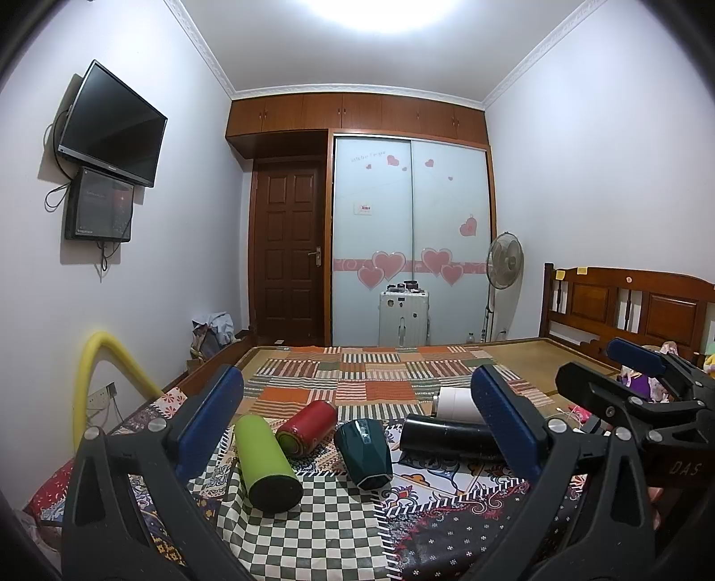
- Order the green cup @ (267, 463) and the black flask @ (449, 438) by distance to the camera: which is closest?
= green cup
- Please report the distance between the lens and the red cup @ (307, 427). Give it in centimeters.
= 36.7
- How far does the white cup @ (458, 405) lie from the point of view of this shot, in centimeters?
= 38.5
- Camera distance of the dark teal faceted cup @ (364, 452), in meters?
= 0.297
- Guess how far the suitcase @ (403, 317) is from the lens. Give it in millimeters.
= 1965
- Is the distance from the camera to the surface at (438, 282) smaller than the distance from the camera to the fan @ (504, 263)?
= no
